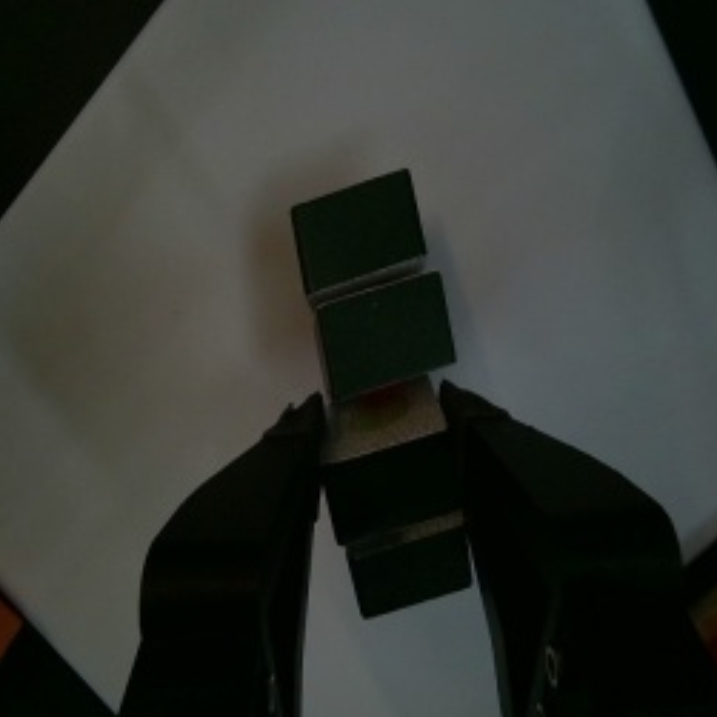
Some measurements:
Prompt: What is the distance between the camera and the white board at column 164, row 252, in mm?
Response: Estimated at 162 millimetres.

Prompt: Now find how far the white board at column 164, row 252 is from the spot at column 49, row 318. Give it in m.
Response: Roughly 0.048 metres in a straight line.

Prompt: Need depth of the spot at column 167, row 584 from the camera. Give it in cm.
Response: The depth is 7.0 centimetres.

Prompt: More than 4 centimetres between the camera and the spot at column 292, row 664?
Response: yes

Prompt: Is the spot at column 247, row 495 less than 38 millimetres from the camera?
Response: no

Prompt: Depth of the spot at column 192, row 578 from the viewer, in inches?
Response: Roughly 2.8 inches from the viewpoint.

